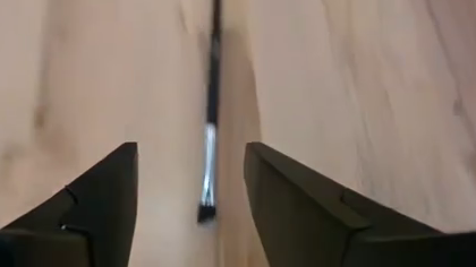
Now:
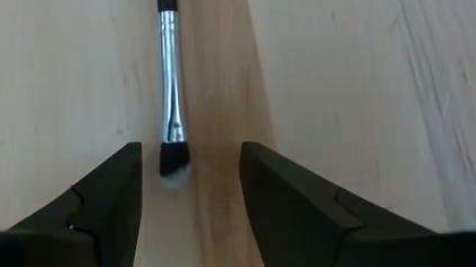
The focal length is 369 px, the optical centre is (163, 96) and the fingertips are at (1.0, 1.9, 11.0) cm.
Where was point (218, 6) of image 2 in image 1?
[241, 127]
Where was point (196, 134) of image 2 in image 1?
[222, 204]
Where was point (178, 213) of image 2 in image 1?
[204, 250]
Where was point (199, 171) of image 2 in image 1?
[221, 226]
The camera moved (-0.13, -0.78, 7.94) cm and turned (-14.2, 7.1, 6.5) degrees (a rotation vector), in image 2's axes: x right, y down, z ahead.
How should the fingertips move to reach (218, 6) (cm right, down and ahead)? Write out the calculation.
Match in image 1: (241, 127)
Lens distortion: small
Corrected for the turn = (241, 127) rotated by (14.2, -7.1, -6.5) degrees = (193, 29)
Disparity in x = 193 − 218 = -25 px
Pixels from centre = 193 − 163 = 30 px
Depth = (focal length × move right − pixels from centre × move ahead) ÷ disparity = (369 × (-0.13) − 30 × 7.94) ÷ (-25) = (-47.97 − 238.2) ÷ (-25) = -286.17 ÷ (-25) = 11.4 cm
Right of the camera = (x − centre x) × depth ÷ focal length = (218 − 163) × 11.4 ÷ 369 = 1.7 cm
Down from the camera = (y − centre y) × depth ÷ focal length = (6 − 96) × 11.4 ÷ 369 = -2.8 cm
From the fingertips = (right, down, depth) − fingertips = (1.7, -2.8, 11.4) − (1.0, 1.9, 11.0) = (0.7, -4.7, 0.4) cm
Is that point where the fingertips would close? no
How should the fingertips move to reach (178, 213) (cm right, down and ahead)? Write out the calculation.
Match in image 1: (204, 250)
Lens distortion: small
Corrected for the turn = (204, 250) rotated by (14.2, -7.1, -6.5) degrees = (168, 148)
Disparity in y = 148 − 213 = -65 px
Pixels from centre = 148 − 96 = 52 px
Depth = (focal length × move down − pixels from centre × move ahead) ÷ disparity = (369 × (-0.78) − 52 × 7.94) ÷ (-65) = (-287.82 − 412.88) ÷ (-65) = -700.7 ÷ (-65) = 10.8 cm
Right of the camera = (x − centre x) × depth ÷ focal length = (178 − 163) × 10.8 ÷ 369 = 0.4 cm
Down from the camera = (y − centre y) × depth ÷ focal length = (213 − 96) × 10.8 ÷ 369 = 3.4 cm
From the fingertips = (right, down, depth) − fingertips = (0.4, 3.4, 10.8) − (1.0, 1.9, 11.0) = (-0.6, 1.5, -0.2) cm
Is that point where the fingertips would close? maybe
